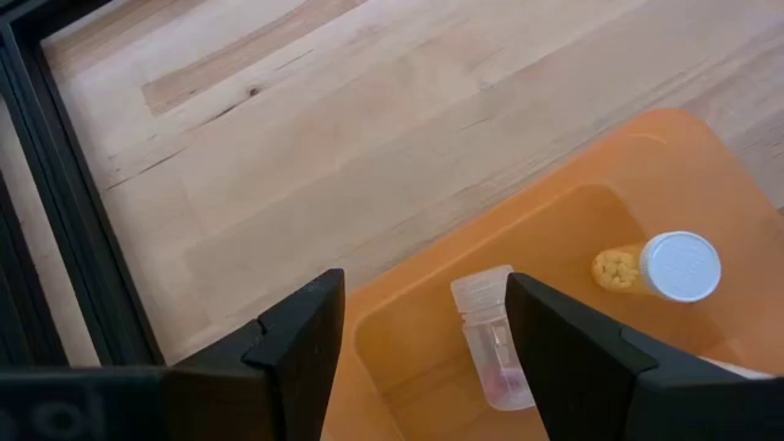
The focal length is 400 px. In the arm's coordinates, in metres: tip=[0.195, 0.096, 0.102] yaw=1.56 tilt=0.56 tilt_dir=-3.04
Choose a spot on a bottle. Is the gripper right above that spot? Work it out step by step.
Bottle: pixel (480, 288)
Going straight down, the gripper lands at: (429, 300)
Offset right in the picture ≈ 0.025 m
Offset up in the picture ≈ 0.005 m
Picture right, in the arm's axes = (cos(yaw), sin(yaw)) = (cos(1.56), sin(1.56)) = (0.011, 1.000)
Picture up, in the arm's axes = (-sin(yaw), cos(yaw)) = (-1.000, 0.011)
Move = offset right × picture right + offset up × picture up = 0.025 × (0.011, 1.000) + 0.005 × (-1.000, 0.011) = (-0.005, 0.025) m
New position = tip + move = (0.195, 0.096) + (-0.005, 0.025) = (0.190, 0.121) m
Length of the move = √((-0.005)² + 0.025²) = 0.025 m
Lined up (within 0.02 m)? 0.025 ≥ 0.02, so no
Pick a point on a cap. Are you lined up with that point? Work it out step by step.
Cap: pixel (679, 257)
Going straight down, the gripper lands at: (429, 300)
Offset right in the picture ≈ 0.095 m
Offset up in the picture ≈ 0.014 m
Picture right, in the arm's axes = (cos(yaw), sin(yaw)) = (cos(1.56), sin(1.56)) = (0.011, 1.000)
Picture up, in the arm's axes = (-sin(yaw), cos(yaw)) = (-1.000, 0.011)
Move = offset right × picture right + offset up × picture up = 0.095 × (0.011, 1.000) + 0.014 × (-1.000, 0.011) = (-0.013, 0.095) m
New position = tip + move = (0.195, 0.096) + (-0.013, 0.095) = (0.182, 0.191) m
Length of the move = √((-0.013)² + 0.095²) = 0.096 m
Lined up (within 0.02 m)? 0.096 ≥ 0.02, so no
